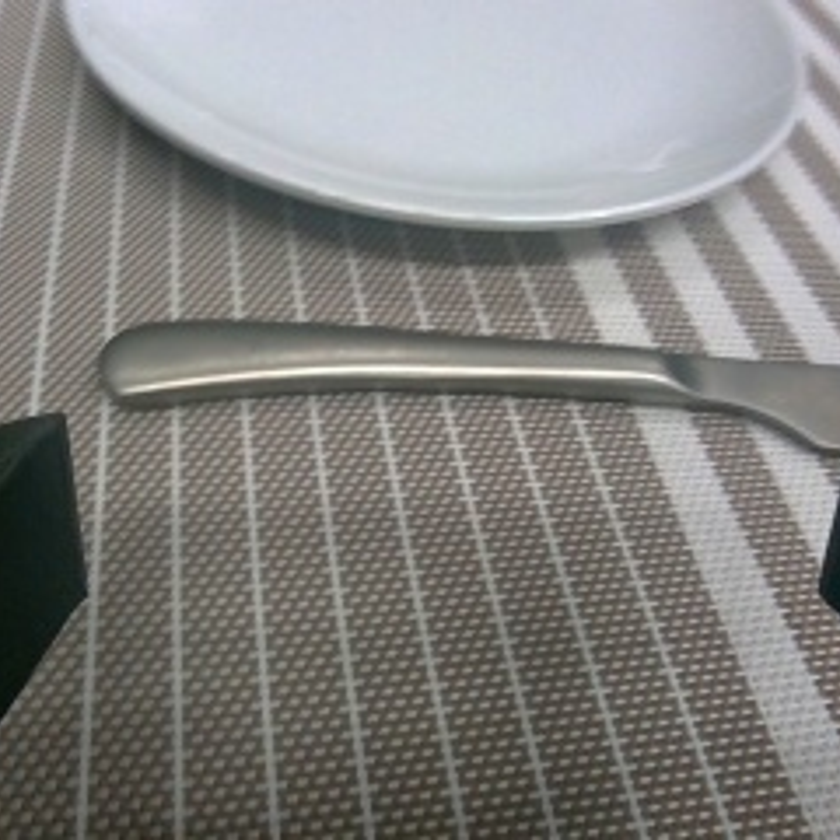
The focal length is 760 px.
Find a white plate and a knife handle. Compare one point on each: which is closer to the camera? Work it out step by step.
White plate: at (512, 113), depth: about 20.7 cm
Knife handle: at (194, 358), depth: about 14.7 cm
Compare the depths: 14.7 < 20.7
Closer: knife handle
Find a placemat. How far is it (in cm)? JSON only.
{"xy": [456, 621], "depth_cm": 12.3}
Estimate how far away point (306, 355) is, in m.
0.150
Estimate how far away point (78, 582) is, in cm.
8.8
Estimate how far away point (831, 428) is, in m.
0.154
